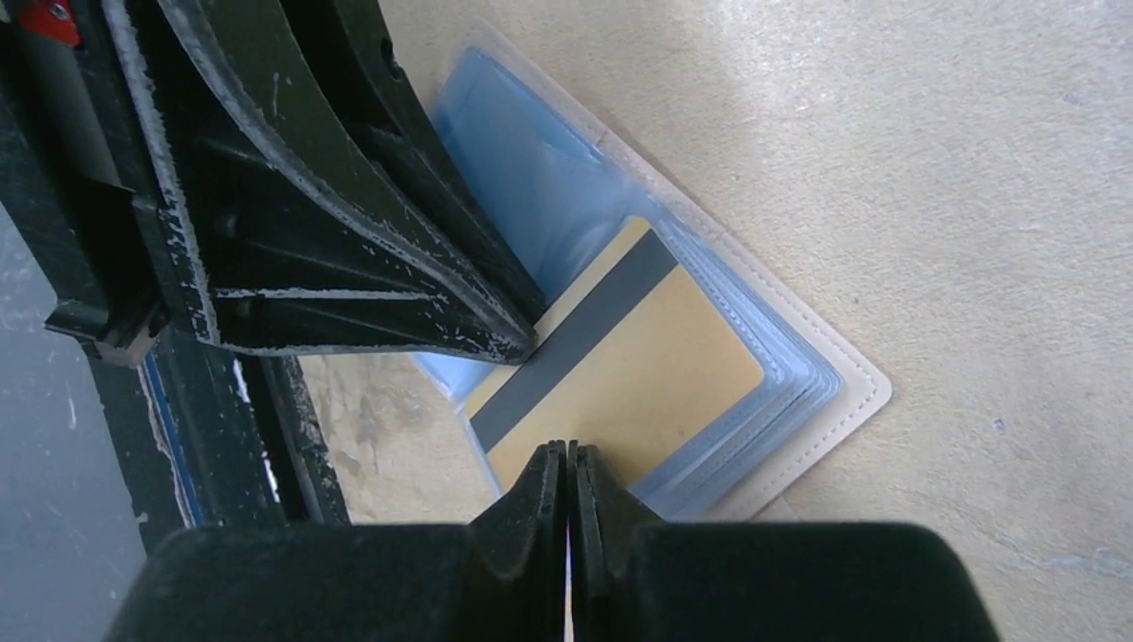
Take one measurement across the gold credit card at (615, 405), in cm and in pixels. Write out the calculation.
Real size ≈ 5.1 cm
Endpoints: (544, 315), (660, 462)
Apparent size = √((660 - 544)² + (462 - 315)²) = 187 px
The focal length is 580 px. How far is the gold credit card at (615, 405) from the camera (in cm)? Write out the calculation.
Depth = focal length × real size / apparent size = 580 × 5.1 / 187 = 15.8 cm
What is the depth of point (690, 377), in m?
0.148
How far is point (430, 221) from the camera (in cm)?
13.2
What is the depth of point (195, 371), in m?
0.264
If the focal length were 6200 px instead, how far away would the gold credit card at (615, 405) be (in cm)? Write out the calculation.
Depth = focal length × real size / apparent size = 6200 × 5.1 / 187 = 169.1 cm
